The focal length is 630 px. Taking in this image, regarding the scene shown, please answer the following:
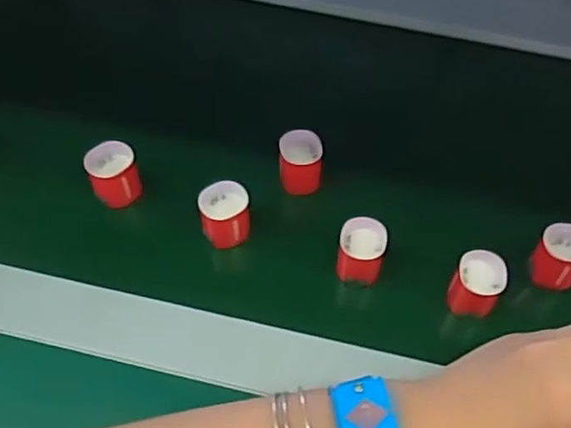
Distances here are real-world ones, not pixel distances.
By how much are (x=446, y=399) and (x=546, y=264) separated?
138mm

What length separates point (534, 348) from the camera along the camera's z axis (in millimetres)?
291

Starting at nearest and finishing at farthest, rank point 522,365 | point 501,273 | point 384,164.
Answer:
1. point 522,365
2. point 501,273
3. point 384,164

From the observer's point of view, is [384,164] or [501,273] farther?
[384,164]

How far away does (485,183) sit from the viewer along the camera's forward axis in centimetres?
82.7

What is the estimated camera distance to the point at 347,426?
0.951 ft

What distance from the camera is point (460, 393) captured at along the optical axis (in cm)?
29.3

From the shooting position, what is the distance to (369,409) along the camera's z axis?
29.3 cm

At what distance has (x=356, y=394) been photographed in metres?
0.299

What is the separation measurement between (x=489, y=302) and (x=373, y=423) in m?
0.131

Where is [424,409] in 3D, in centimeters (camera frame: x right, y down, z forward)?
(6.6, 9.3, 29.7)

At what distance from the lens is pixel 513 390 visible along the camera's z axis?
284 millimetres

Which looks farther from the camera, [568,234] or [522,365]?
[568,234]

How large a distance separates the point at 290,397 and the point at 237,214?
13.3 cm

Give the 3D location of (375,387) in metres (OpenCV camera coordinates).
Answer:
(0.044, 0.083, 0.302)

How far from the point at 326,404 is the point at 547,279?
176 mm

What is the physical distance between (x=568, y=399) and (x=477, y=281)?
109 millimetres

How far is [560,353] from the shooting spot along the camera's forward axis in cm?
28.7

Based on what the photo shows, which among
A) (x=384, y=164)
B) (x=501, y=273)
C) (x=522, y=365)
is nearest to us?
(x=522, y=365)

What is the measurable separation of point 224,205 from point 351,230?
0.081 metres

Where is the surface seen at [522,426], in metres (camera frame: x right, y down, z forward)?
(0.107, 0.095, 0.278)

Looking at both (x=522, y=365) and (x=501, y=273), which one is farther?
(x=501, y=273)

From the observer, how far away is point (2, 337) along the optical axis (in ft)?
1.229
